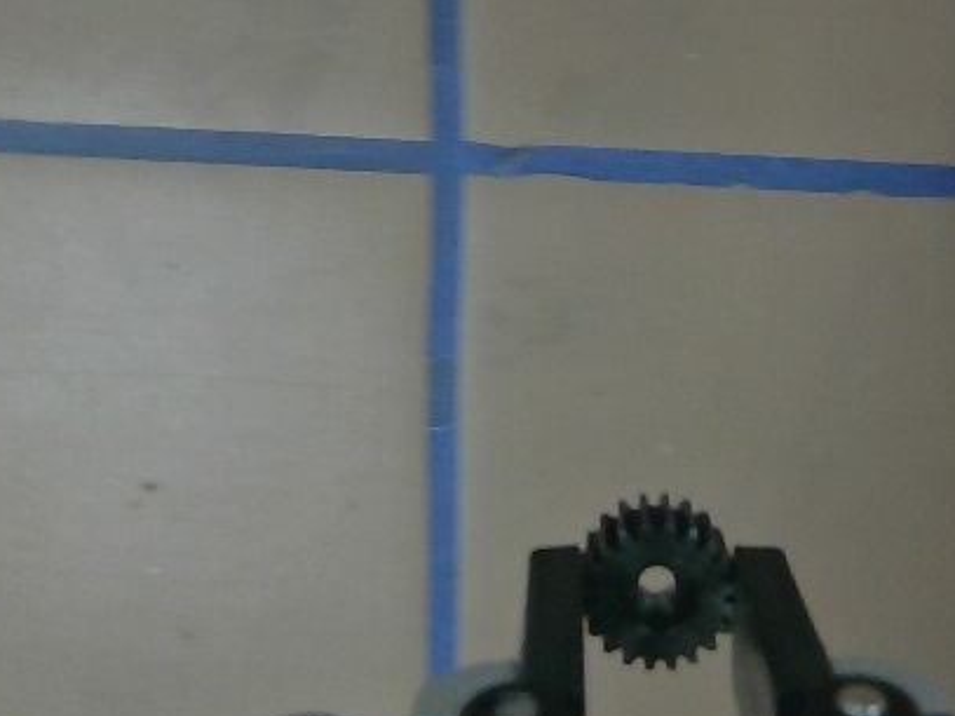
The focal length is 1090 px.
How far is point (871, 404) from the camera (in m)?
0.336
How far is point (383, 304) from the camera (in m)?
0.333
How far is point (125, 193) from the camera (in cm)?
32.8
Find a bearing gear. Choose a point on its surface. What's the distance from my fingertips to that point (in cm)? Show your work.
Where the fingertips would meet: at (655, 616), depth ≈ 16.0 cm
Bearing gear: at (660, 592), depth ≈ 15.4 cm
Ahead = object depth − fingertip depth = 15.4 − 16.0 = -0.6 cm
Right of the fingertips ≈ 0.0 cm
Down from the fingertips ≈ -0.6 cm
Distance = √(ahead² + right² + down²) = √((-0.6)² + 0.0² + (-0.6)²) = 0.8 cm
